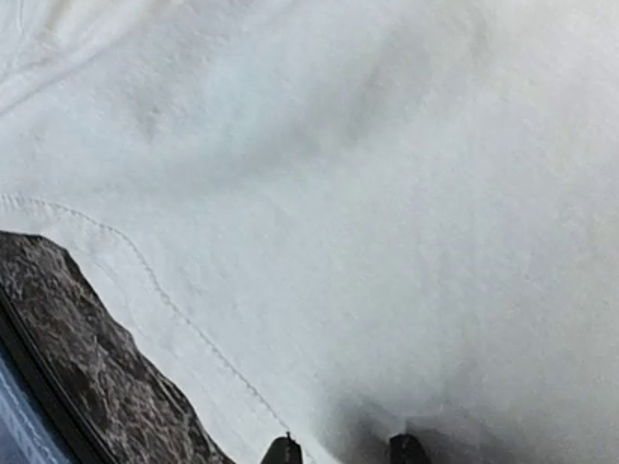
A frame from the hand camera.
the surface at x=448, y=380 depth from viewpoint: 8.2 cm
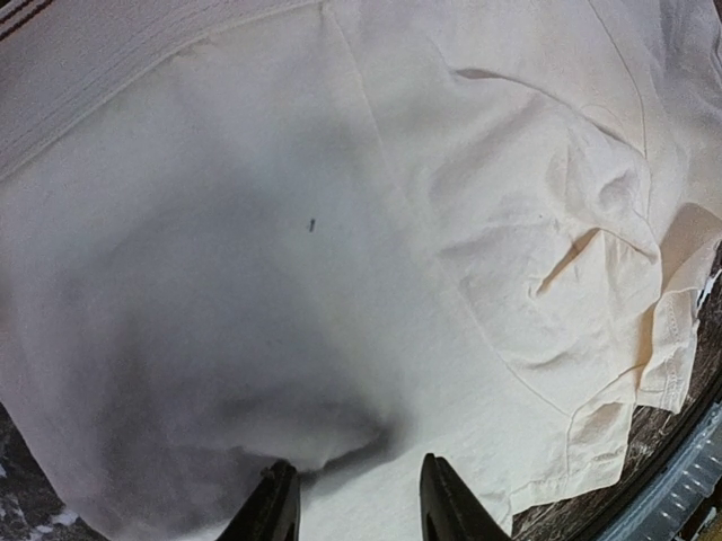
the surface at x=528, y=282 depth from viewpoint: 10.5 cm
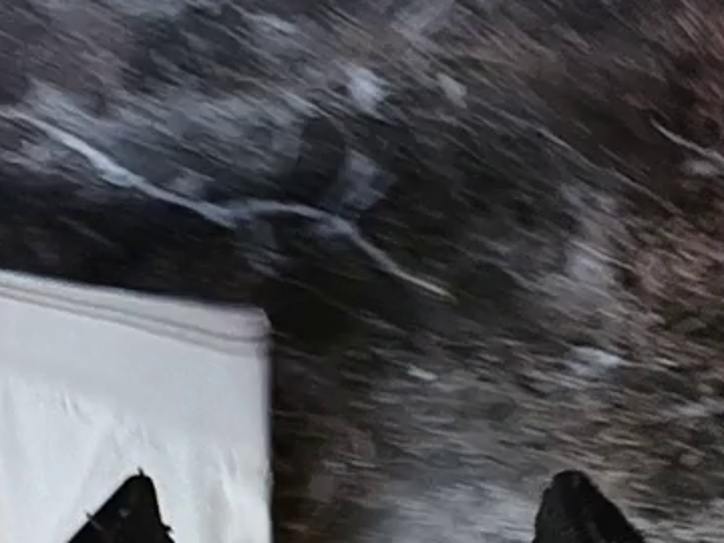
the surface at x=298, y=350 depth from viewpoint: 23.8 cm
